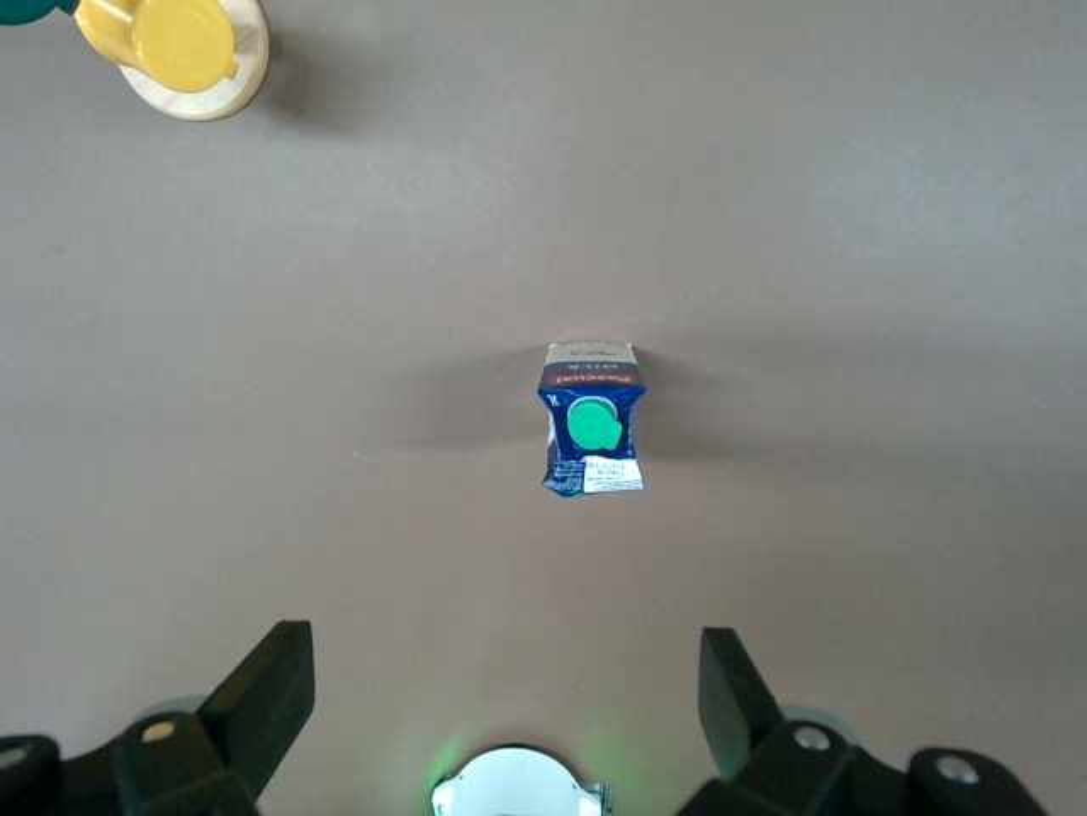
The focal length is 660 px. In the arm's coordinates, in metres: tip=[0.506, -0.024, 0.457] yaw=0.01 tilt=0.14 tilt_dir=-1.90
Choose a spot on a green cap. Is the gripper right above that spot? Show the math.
Green cap: pixel (595, 424)
Where the gripper would land: (552, 420)
Gap right in the image ≈ 0.028 m
Gap up in the image ≈ 0.000 m
Image right, in the arm's axes = (cos(yaw), sin(yaw)) = (cos(0.01), sin(0.01)) = (1.000, 0.010)
Image up, in the arm's axes = (-sin(yaw), cos(yaw)) = (-0.010, 1.000)
Move = gap right × image right + gap up × image up = 0.028 × (1.000, 0.010) + 0.000 × (-0.010, 1.000) = (0.028, 0.000) m
Goal = tip + move = (0.506, -0.024) + (0.028, 0.000) = (0.534, -0.024) m
Length of the move = √(0.028² + 0.000²) = 0.028 m
Lined up (within 0.02 m)? 0.028 ≥ 0.02, so no
